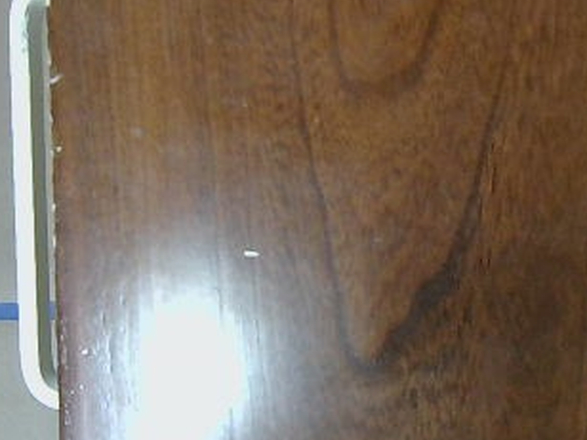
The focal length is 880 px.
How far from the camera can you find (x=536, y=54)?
0.907 feet

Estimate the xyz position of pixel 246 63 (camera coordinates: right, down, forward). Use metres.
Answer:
(-0.014, -0.049, 0.287)

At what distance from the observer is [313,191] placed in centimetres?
28.5

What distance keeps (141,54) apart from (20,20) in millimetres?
120

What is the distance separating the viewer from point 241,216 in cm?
28.7

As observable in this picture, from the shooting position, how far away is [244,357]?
287 mm

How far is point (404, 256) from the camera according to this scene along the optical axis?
281 millimetres

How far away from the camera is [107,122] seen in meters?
0.292

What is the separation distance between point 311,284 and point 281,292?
1.0 centimetres

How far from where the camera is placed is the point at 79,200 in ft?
0.962

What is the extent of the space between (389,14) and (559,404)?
13.6cm

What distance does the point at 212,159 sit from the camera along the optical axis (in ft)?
0.946

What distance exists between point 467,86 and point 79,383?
15.7 cm

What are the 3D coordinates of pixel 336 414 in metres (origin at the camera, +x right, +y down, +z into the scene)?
(0.014, 0.063, 0.284)

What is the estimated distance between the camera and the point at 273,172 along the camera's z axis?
0.939 feet

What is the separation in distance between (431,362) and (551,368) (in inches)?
1.53

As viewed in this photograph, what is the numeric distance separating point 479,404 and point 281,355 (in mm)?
66

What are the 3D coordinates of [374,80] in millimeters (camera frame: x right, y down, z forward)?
(26, -44, 283)
